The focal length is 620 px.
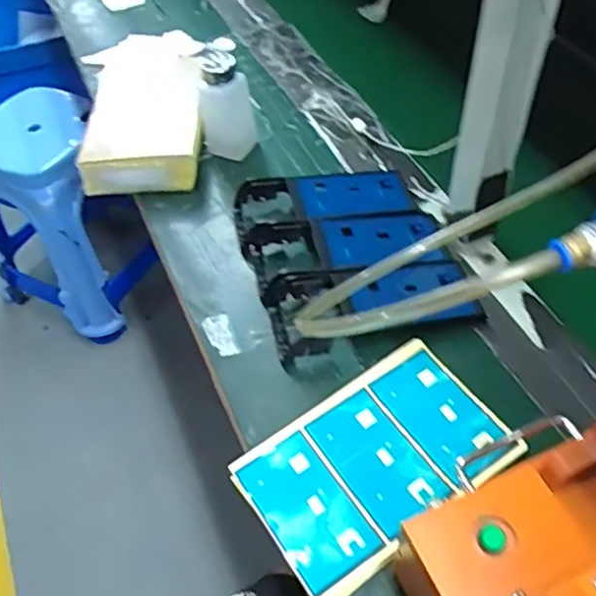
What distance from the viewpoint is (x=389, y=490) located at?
548 mm

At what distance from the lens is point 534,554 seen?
39.9 cm

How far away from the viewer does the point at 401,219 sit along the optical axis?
2.401 feet

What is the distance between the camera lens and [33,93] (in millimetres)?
1430

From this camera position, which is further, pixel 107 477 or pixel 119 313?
pixel 107 477

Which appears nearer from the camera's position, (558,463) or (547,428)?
(558,463)

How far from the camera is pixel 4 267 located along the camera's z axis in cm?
158.3

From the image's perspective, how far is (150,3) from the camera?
114.6 centimetres

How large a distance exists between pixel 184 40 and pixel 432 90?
0.422m

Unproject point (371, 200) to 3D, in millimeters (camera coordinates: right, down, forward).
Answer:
(88, -118, 753)

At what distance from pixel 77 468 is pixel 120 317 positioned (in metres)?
0.527

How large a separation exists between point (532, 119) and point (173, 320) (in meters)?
1.242

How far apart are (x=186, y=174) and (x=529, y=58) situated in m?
0.425

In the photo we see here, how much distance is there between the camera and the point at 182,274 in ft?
2.390

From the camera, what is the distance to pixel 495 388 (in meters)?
0.606

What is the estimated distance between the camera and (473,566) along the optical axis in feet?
1.305

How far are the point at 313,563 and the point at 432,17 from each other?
80.9 cm

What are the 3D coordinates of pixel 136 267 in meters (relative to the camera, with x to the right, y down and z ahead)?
(-0.395, -0.076, 1.523)

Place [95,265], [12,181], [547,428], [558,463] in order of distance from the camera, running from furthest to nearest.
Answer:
[95,265], [12,181], [547,428], [558,463]

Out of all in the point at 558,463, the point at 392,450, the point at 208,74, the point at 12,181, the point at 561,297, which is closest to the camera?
the point at 558,463

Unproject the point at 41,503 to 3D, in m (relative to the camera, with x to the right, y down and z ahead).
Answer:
(-0.716, 0.573, 1.743)

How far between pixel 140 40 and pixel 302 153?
401 mm

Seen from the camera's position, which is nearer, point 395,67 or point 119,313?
point 395,67
